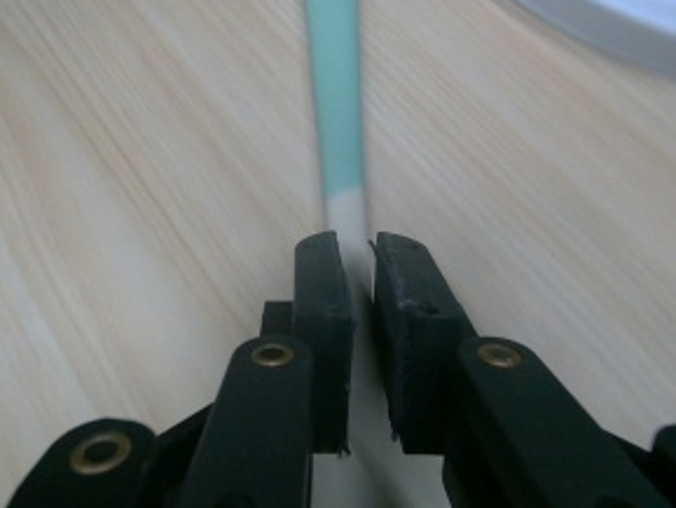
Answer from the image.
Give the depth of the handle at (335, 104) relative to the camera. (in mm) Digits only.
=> 132
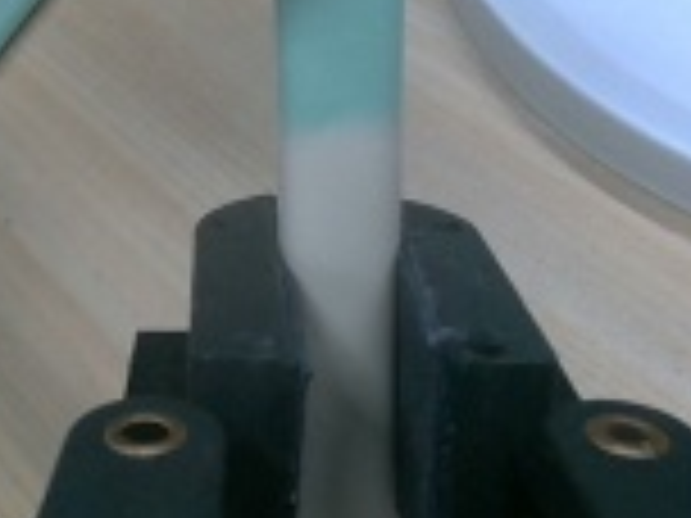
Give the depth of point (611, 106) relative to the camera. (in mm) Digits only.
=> 180
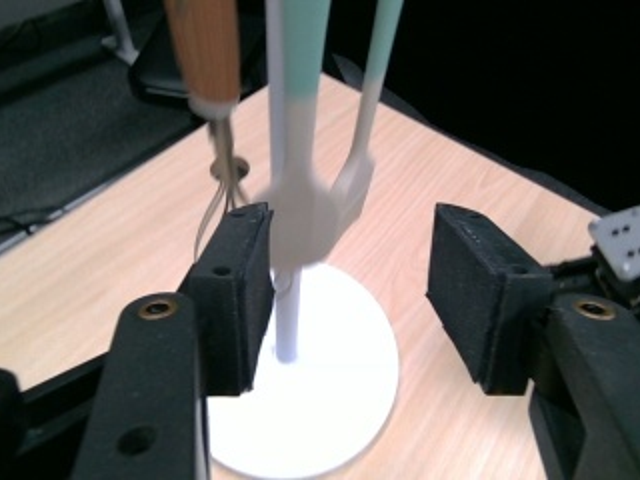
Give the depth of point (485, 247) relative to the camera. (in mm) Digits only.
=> 89
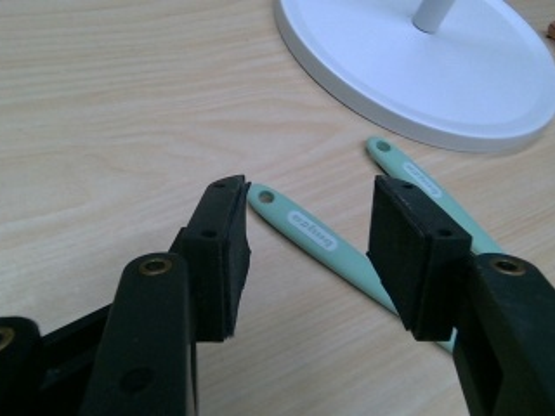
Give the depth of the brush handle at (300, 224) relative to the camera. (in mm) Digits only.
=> 159
